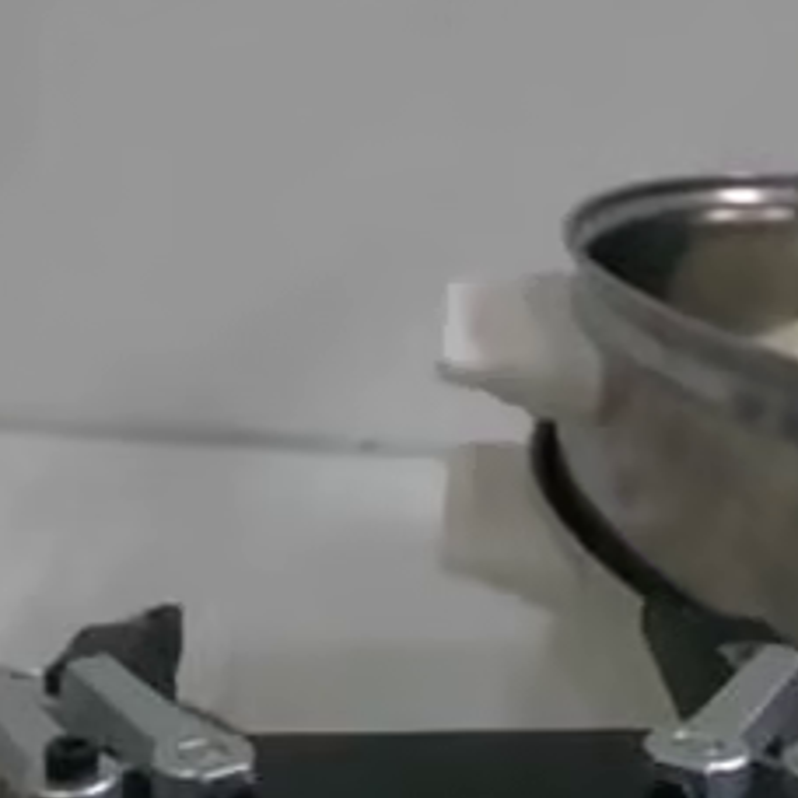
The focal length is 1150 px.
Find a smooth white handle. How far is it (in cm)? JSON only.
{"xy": [523, 355], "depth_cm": 31.6}
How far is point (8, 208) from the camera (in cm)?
67.4
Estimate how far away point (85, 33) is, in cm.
63.9
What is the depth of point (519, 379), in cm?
31.5
